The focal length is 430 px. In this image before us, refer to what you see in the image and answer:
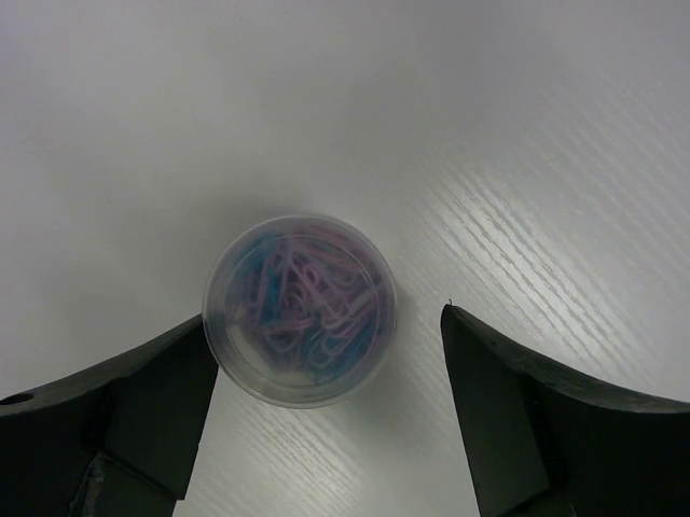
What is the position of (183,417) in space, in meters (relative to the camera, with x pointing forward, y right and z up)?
(0.112, -0.043, -0.041)

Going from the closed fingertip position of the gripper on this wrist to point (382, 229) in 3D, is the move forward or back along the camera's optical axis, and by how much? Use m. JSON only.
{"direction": "forward", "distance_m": 0.024}

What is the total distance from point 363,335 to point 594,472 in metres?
0.082

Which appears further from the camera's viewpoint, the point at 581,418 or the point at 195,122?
the point at 195,122

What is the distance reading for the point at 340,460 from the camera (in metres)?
0.181

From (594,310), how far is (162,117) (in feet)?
0.636

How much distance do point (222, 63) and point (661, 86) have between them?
175mm

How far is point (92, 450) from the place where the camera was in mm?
73

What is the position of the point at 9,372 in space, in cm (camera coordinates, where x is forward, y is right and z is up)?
(18.0, -14.4, -4.7)

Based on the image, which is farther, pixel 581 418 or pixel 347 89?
pixel 347 89

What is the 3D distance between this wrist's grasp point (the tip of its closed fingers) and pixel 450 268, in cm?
5.6

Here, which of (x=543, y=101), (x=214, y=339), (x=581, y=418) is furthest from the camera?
(x=543, y=101)

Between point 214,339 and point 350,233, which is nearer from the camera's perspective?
point 214,339

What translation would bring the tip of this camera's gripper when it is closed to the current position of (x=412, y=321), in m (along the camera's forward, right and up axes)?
(0.027, 0.032, -0.006)

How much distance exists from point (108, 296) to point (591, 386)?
0.176 meters

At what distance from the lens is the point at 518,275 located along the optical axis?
17.4 cm

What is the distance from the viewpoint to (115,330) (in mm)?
178

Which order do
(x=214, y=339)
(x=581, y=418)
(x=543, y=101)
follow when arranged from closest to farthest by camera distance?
(x=581, y=418), (x=214, y=339), (x=543, y=101)

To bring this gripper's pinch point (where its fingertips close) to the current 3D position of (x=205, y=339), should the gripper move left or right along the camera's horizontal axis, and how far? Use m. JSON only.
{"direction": "left", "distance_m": 0.038}

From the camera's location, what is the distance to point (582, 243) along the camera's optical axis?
0.173m

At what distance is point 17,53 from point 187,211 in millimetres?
92

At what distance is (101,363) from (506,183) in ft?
0.498

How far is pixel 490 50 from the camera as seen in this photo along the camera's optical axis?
0.167m

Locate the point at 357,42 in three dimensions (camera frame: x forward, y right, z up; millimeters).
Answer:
(167, 4, 87)

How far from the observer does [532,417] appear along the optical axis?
7.8 centimetres

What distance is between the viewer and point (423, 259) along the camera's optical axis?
0.571ft

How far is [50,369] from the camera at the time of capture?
180 mm
